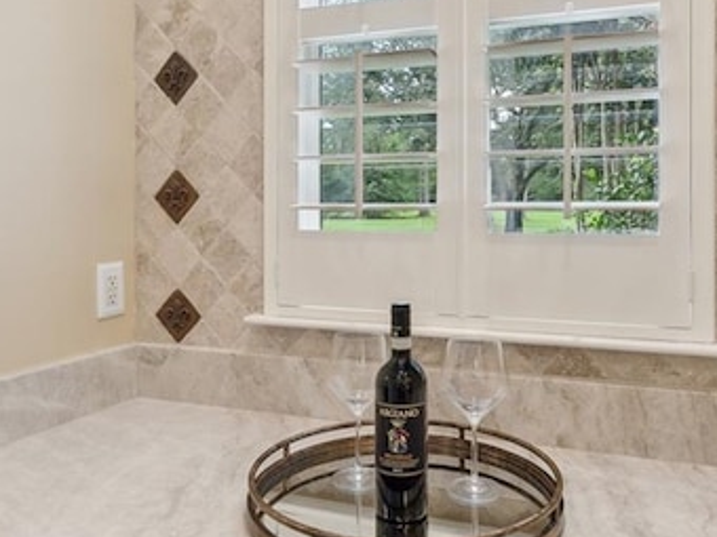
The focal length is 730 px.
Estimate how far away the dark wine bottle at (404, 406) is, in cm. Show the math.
Edge pixels: (401, 303), (400, 534)
Physical span ≈ 32.0 cm
Span in the image = √((401 - 400)² + (534 - 303)²) = 231 px
Depth = focal length × physical span / span in the image = 730 × 32.0 / 231 = 101.1 cm
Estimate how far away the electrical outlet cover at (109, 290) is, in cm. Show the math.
Edge pixels: (110, 261), (110, 318)
Physical span ≈ 12.5 cm
Span in the image = 318 - 261 = 57 px
Depth = focal length × physical span / span in the image = 730 × 12.5 / 57 = 160.1 cm
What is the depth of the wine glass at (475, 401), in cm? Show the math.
Edge pixels: (475, 337), (475, 508)
Physical span ≈ 25.9 cm
Span in the image = 508 - 337 = 171 px
Depth = focal length × physical span / span in the image = 730 × 25.9 / 171 = 110.6 cm
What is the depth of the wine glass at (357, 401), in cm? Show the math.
Edge pixels: (359, 333), (346, 492)
Physical span ≈ 25.9 cm
Span in the image = √((359 - 346)² + (492 - 333)²) = 160 px
Depth = focal length × physical span / span in the image = 730 × 25.9 / 160 = 118.2 cm
